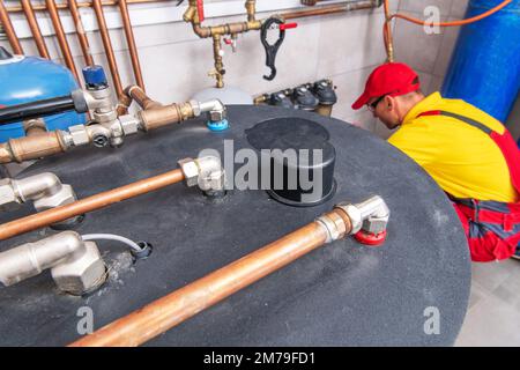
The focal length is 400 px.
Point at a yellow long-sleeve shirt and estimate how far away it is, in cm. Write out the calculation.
Pixel: (457, 149)
Edges: (408, 112), (515, 199)
Size in the image = √((515 − 408)² + (199 − 112)²) = 138 px
Physical size ≈ 41.8 cm
Distance = focal length × physical size / size in the image = 400 × 41.8 / 138 = 121.2 cm
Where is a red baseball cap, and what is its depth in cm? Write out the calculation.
Pixel: (388, 82)
Edges: (353, 104), (415, 72)
Size in the image = √((415 − 353)² + (104 − 72)²) = 70 px
Physical size ≈ 23.8 cm
Distance = focal length × physical size / size in the image = 400 × 23.8 / 70 = 136.0 cm
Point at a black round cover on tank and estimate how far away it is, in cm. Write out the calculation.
Pixel: (296, 160)
Edges: (270, 119), (321, 202)
Size in the image = √((321 − 270)² + (202 − 119)²) = 97 px
Physical size ≈ 17.4 cm
Distance = focal length × physical size / size in the image = 400 × 17.4 / 97 = 71.8 cm
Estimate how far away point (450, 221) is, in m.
0.69
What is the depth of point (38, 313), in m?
0.55
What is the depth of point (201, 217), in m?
0.70
